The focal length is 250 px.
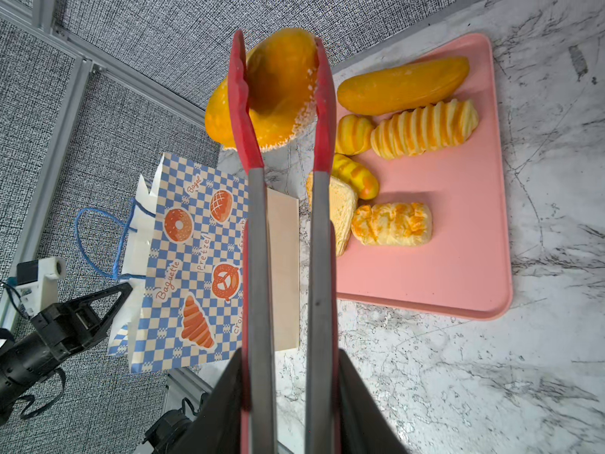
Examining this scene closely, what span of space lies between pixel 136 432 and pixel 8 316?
1.455 feet

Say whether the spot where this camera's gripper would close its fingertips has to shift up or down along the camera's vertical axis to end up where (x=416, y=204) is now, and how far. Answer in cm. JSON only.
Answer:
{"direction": "up", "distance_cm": 7.7}

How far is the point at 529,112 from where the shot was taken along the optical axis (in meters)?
0.33

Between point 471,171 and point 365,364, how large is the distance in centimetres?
30.3

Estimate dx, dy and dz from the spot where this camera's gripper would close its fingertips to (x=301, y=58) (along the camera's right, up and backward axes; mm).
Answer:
(5, 128, -31)

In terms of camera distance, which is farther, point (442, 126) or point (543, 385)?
point (442, 126)

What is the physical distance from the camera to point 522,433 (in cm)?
28.3

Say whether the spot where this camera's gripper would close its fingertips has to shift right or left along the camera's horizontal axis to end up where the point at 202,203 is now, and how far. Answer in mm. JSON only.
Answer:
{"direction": "left", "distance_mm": 152}

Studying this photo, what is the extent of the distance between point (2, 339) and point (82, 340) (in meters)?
0.10

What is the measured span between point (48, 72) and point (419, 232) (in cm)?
88.9

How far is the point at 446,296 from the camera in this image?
347 mm

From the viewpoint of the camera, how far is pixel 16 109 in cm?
54.1

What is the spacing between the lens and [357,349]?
0.41 meters

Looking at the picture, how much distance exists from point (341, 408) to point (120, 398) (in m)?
0.89

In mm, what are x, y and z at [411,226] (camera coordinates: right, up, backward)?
(147, 2, -353)

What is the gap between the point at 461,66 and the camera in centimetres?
34.8

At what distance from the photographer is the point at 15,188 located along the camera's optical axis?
21.30 inches

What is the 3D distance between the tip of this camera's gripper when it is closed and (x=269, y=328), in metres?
0.02

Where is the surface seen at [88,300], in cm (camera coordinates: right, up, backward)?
(-31.3, -10.0, -35.9)

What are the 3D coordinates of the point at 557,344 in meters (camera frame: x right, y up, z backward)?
(0.263, -0.113, -0.279)

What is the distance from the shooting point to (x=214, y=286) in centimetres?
38.1

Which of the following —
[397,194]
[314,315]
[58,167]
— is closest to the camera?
[314,315]

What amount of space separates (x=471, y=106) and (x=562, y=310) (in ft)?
0.80

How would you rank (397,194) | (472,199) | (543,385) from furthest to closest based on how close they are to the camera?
1. (397,194)
2. (472,199)
3. (543,385)

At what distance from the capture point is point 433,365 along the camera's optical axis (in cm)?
34.4

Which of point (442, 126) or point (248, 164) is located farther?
point (442, 126)

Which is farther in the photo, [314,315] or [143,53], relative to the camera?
[143,53]
